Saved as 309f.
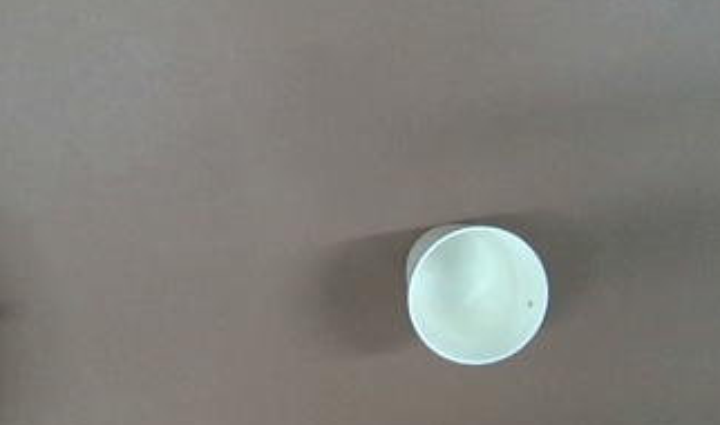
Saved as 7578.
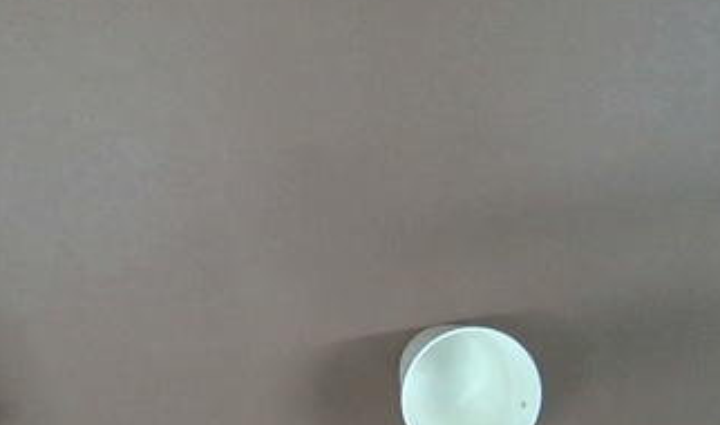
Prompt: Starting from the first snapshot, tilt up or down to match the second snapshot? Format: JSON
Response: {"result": "up"}

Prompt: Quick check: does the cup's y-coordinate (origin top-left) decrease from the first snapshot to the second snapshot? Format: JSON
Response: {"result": "no"}

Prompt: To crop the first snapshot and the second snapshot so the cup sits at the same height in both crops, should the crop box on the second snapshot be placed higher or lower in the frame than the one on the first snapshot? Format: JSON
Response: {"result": "lower"}

